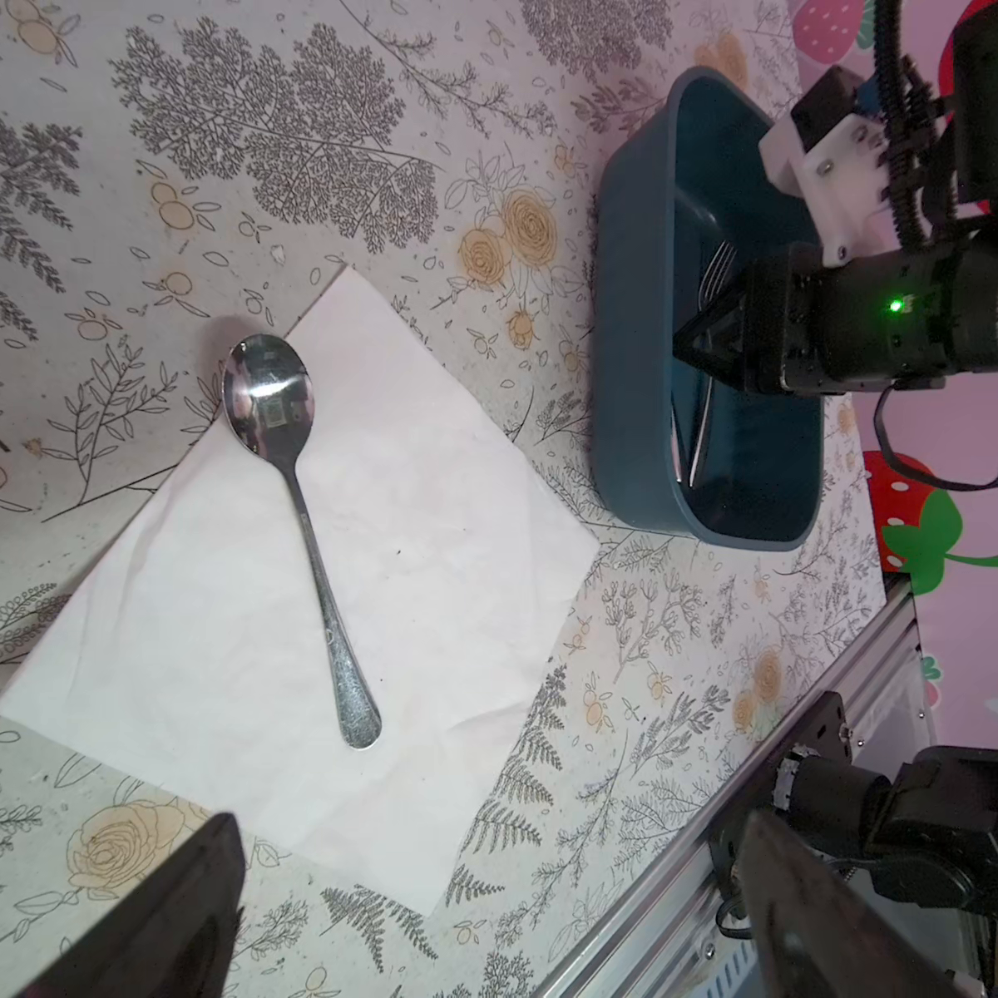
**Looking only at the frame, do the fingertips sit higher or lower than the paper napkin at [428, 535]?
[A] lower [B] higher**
A

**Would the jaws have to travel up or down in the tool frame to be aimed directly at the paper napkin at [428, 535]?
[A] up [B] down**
B

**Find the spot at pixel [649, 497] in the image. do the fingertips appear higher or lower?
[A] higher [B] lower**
B

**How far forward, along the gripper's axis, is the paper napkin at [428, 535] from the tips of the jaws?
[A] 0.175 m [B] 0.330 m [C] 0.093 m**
A

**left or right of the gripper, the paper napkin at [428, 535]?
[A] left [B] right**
A

